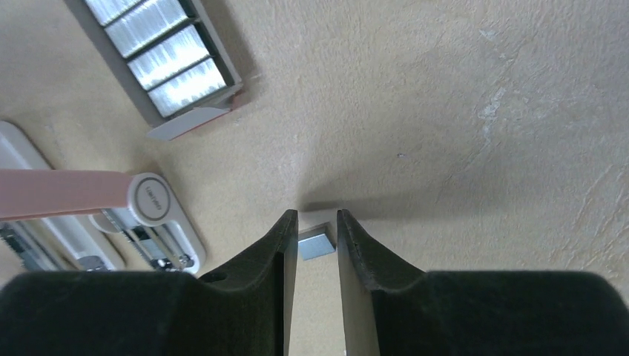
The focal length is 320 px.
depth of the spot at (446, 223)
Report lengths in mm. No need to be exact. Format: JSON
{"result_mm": 147}
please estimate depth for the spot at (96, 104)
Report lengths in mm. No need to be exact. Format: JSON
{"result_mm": 149}
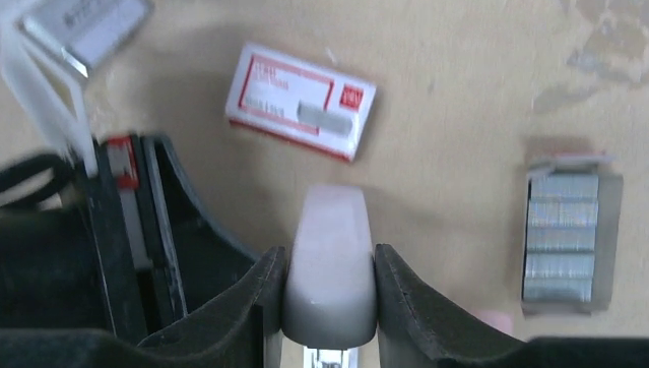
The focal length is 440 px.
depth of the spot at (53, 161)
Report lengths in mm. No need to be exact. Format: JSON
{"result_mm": 148}
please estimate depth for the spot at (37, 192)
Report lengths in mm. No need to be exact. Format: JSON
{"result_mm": 165}
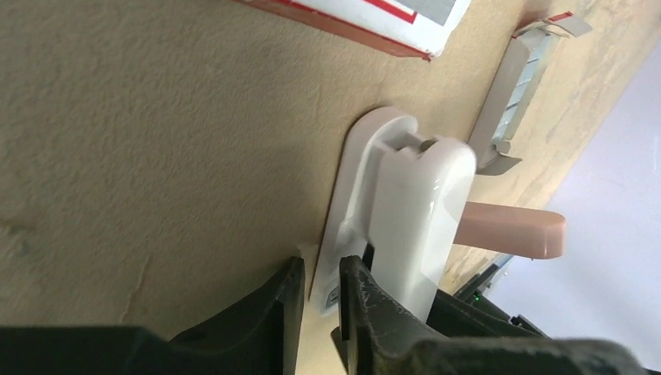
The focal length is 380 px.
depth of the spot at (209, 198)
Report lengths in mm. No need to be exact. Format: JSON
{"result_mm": 99}
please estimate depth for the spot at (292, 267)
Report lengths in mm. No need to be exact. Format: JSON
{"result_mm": 125}
